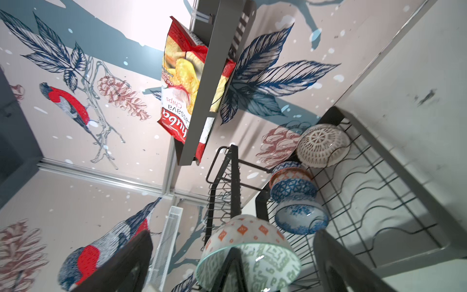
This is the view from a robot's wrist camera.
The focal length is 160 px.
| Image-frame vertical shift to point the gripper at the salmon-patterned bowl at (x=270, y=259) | down |
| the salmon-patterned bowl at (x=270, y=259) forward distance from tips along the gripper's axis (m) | 0.07 |
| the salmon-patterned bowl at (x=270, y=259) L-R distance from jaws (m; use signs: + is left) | -0.05 |
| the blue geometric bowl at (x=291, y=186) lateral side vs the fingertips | right |
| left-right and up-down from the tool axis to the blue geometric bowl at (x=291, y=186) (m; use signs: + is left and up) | -0.15, -0.18 |
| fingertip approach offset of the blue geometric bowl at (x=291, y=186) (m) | 0.25 |
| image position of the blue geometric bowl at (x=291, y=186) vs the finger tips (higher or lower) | higher |
